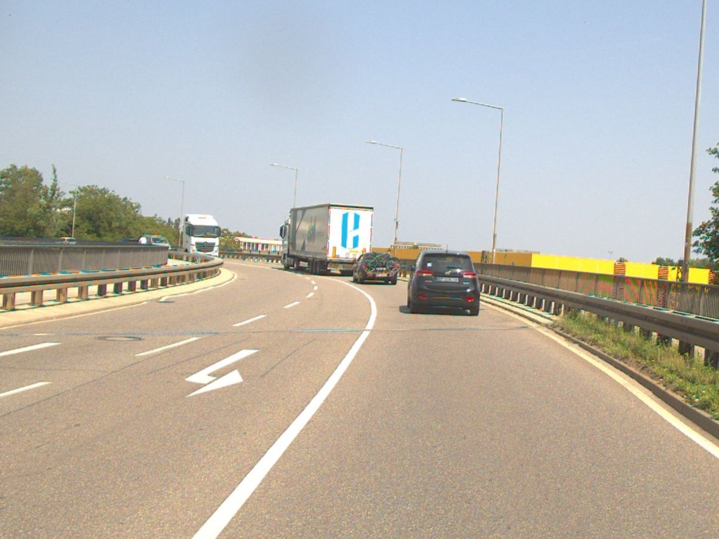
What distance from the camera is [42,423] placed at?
890 centimetres

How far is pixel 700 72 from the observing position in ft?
78.4

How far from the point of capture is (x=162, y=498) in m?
6.46

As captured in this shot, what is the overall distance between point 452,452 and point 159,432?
252 cm

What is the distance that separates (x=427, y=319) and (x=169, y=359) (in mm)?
9749

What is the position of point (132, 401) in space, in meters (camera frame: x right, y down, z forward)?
(-2.29, 1.28, 10.34)

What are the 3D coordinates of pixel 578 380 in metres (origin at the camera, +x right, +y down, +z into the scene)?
(2.76, 1.34, 12.28)

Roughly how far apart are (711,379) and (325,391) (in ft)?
14.2

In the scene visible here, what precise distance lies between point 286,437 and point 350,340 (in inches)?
361

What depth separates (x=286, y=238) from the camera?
233 ft

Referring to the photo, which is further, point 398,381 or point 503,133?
point 503,133

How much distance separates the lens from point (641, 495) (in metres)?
6.41

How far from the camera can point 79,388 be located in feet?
36.4

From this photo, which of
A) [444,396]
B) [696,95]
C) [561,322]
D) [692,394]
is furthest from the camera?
[696,95]

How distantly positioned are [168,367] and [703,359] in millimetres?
7151

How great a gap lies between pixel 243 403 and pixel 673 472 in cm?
473

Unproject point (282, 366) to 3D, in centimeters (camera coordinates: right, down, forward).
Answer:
(-102, 125, 1347)

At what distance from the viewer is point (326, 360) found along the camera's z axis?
14394 millimetres

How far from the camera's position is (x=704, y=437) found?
8.41 metres

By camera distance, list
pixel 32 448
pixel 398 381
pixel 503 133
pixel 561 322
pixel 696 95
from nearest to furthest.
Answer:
pixel 32 448, pixel 398 381, pixel 561 322, pixel 696 95, pixel 503 133

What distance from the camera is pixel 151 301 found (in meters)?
27.1

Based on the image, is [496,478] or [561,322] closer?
[496,478]

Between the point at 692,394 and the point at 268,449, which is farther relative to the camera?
the point at 692,394
